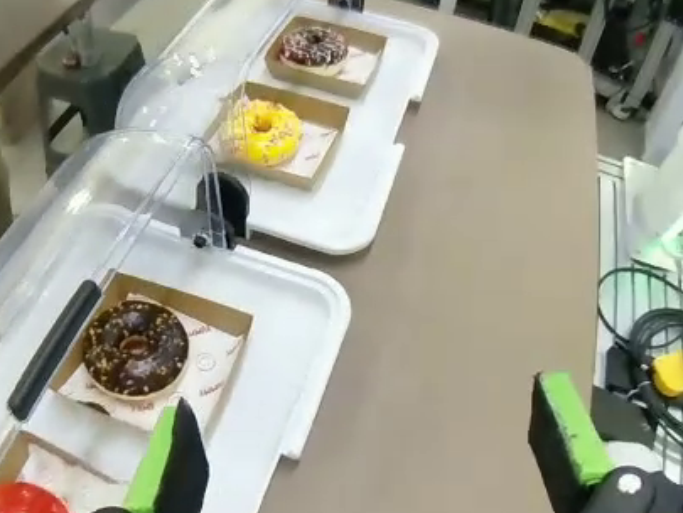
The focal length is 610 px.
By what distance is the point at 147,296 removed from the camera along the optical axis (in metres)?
0.54

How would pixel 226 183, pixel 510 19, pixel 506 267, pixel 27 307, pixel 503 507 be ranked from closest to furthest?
1. pixel 27 307
2. pixel 503 507
3. pixel 226 183
4. pixel 506 267
5. pixel 510 19

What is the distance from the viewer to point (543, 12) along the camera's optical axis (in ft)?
7.61

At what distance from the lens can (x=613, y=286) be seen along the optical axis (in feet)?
2.74

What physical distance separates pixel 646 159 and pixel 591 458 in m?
2.42

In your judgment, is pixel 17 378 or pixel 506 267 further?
pixel 506 267

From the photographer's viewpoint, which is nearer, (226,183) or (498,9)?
(226,183)

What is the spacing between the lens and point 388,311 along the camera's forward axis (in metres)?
0.59

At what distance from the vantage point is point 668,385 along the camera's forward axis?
70.1 cm

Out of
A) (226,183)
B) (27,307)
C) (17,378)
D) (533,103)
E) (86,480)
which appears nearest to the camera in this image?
(17,378)

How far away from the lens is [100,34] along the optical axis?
1634 millimetres

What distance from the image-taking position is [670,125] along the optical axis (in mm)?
2043

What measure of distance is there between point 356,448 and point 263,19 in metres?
0.40

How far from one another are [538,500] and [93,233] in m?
0.42

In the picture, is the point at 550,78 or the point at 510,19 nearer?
the point at 550,78

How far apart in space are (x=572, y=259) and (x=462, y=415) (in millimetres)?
244

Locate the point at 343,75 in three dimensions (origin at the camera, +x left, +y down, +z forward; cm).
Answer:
(-0.4, -24.3, 79.5)

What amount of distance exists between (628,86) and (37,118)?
2276 mm

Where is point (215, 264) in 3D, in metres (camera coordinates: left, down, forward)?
(0.121, 0.008, 0.576)

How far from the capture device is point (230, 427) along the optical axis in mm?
493

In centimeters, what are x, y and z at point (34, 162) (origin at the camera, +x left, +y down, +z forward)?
(98.1, -29.2, 176.9)

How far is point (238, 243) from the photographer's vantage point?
620mm

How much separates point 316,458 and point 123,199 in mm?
261
